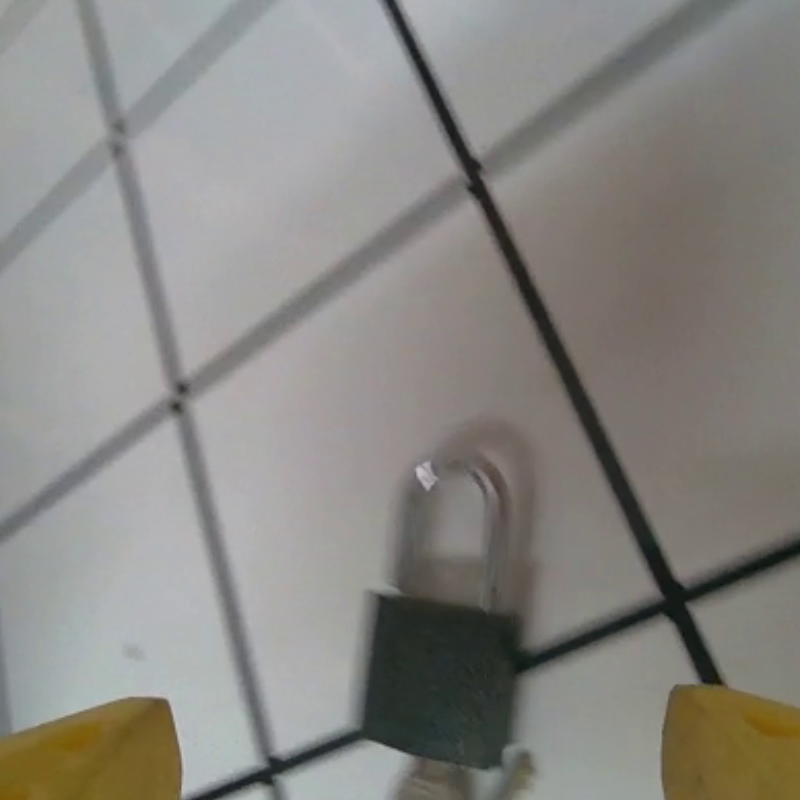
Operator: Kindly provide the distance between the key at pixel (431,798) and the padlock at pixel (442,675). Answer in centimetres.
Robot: approximately 2.7 cm
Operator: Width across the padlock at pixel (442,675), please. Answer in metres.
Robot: approximately 0.029 m
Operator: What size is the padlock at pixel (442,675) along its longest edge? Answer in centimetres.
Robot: approximately 5.9 cm
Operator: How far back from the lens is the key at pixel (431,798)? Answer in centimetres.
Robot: approximately 16.0 cm
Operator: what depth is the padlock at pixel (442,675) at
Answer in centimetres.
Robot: approximately 15.6 cm
